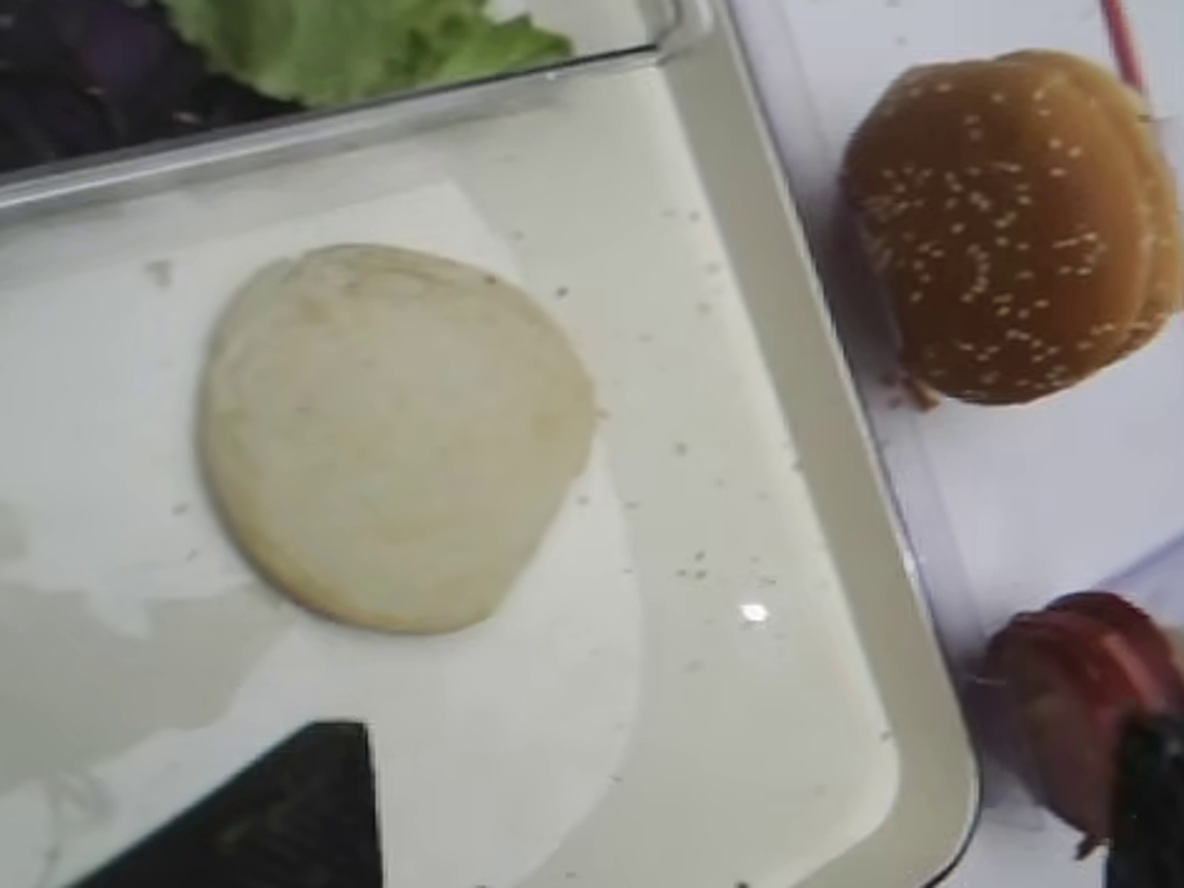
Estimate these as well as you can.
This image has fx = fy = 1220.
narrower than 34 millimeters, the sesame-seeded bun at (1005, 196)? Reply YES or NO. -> NO
